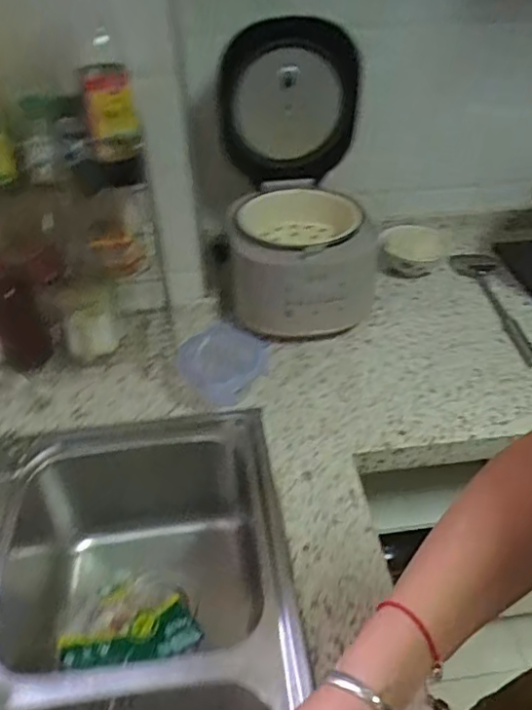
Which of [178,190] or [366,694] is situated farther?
[178,190]

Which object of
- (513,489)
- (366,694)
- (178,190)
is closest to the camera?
(366,694)

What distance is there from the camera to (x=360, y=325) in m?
0.96

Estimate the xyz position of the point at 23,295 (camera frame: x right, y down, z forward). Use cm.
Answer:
(-34.2, -8.4, 80.1)

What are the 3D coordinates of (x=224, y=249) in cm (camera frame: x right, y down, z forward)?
(-7.8, -19.7, 106.5)

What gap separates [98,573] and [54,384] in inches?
12.42

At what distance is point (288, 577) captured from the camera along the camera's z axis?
0.62 metres

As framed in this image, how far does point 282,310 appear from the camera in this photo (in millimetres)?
879

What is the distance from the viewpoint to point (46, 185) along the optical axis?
70.9cm

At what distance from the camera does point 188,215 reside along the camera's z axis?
3.025ft

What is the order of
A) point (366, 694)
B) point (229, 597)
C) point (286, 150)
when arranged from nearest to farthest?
point (366, 694), point (286, 150), point (229, 597)

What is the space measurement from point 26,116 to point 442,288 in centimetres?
74.3

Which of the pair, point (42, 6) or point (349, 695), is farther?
point (42, 6)

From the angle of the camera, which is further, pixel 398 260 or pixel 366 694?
pixel 398 260

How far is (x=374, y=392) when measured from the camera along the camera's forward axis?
85.4cm

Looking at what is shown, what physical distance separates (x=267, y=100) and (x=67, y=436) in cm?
59.3

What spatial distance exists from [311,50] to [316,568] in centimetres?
72.3

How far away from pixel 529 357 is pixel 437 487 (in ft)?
0.94

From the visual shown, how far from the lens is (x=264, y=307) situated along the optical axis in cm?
89.1

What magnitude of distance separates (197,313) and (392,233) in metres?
0.41

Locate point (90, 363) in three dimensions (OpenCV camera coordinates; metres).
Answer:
(-0.267, 0.014, 0.856)

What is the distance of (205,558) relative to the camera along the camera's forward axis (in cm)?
108.3

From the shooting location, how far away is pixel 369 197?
1.19 m
